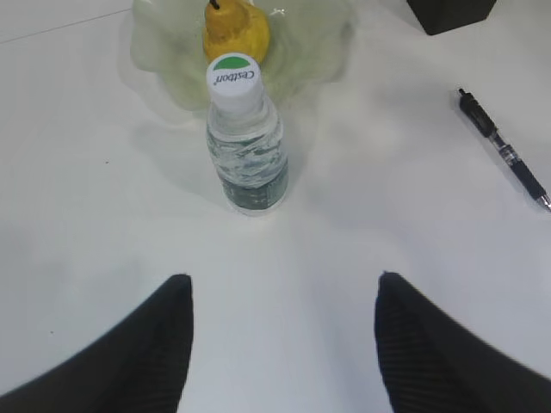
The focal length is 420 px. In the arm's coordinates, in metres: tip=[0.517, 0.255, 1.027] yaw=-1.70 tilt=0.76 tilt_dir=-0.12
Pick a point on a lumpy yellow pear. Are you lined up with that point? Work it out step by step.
Lumpy yellow pear: pixel (236, 25)
Where the gripper would land, going straight down: (283, 346)
Offset right in the image ~ -0.044 m
Offset up in the image ~ 0.277 m
Image right, in the arm's axes = (cos(yaw), sin(yaw)) = (cos(-1.70), sin(-1.70)) = (-0.129, -0.992)
Image up, in the arm's axes = (-sin(yaw), cos(yaw)) = (0.992, -0.129)
Move = offset right * image right + offset up * image up = -0.044 * (-0.129, -0.992) + 0.277 * (0.992, -0.129) = (0.280, 0.008) m
New position = tip + move = (0.517, 0.255) + (0.280, 0.008) = (0.797, 0.263) m
Distance to move = sqrt(0.280**2 + 0.008**2) = 0.280 m
Lined up (within 0.02 m)? 0.280 >= 0.02, so no
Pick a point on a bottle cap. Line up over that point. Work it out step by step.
Bottle cap: pixel (234, 79)
Where the gripper would land, going straight down: (283, 346)
Offset right in the image ~ -0.027 m
Offset up in the image ~ 0.134 m
Image right, in the arm's axes = (cos(yaw), sin(yaw)) = (cos(-1.70), sin(-1.70)) = (-0.129, -0.992)
Image up, in the arm's axes = (-sin(yaw), cos(yaw)) = (0.992, -0.129)
Move = offset right * image right + offset up * image up = -0.027 * (-0.129, -0.992) + 0.134 * (0.992, -0.129) = (0.136, 0.009) m
New position = tip + move = (0.517, 0.255) + (0.136, 0.009) = (0.653, 0.264) m
Distance to move = sqrt(0.136**2 + 0.009**2) = 0.136 m
Lined up before moving (within 0.02 m)? 0.136 >= 0.02, so no
